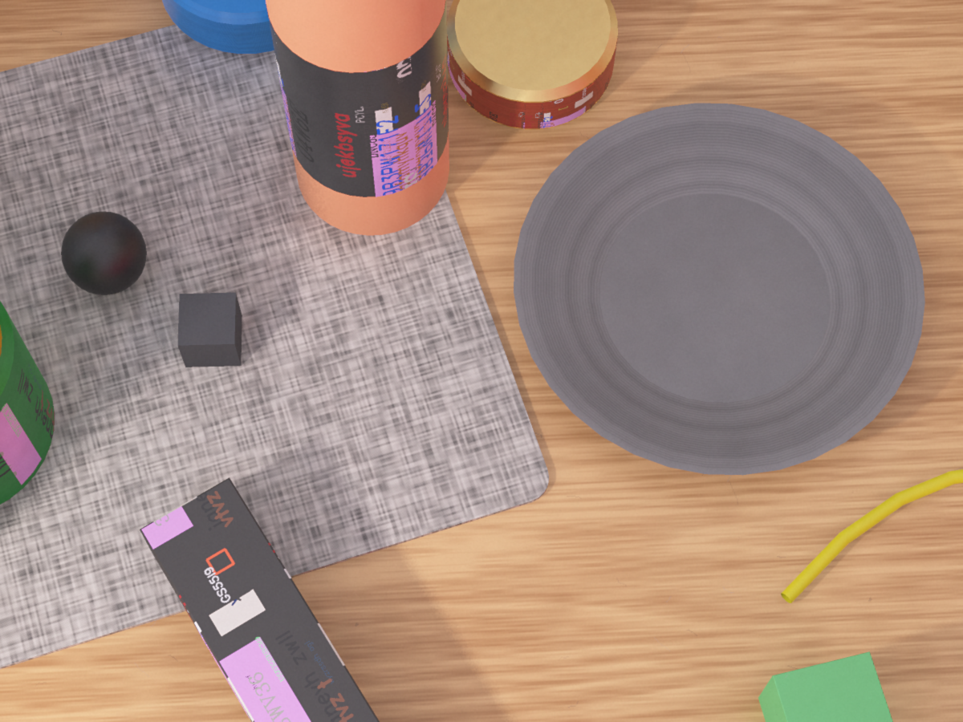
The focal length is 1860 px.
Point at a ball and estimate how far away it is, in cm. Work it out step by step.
Pixel: (103, 253)
Edges: (61, 253), (146, 253)
Span in the image = 146 - 61 = 85 px
True span ≈ 3.9 cm
Distance = focal length · true span / span in the image = 1860 · 3.9 / 85 = 85.3 cm
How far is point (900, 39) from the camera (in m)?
0.96
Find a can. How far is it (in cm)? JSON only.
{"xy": [531, 58], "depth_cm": 91.2}
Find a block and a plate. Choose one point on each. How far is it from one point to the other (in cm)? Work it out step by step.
Block: pixel (209, 330), depth ≈ 86.1 cm
Plate: pixel (719, 289), depth ≈ 89.8 cm
Difference in the image plane ≈ 24.1 cm
Depth difference = 89.8 - 86.1 = 3.7 cm
Total distance = √(difference in the image plane² + depth difference²) = √(24.1² + 3.7²) = 24.4 cm
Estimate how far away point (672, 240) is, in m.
0.91
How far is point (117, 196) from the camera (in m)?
0.92
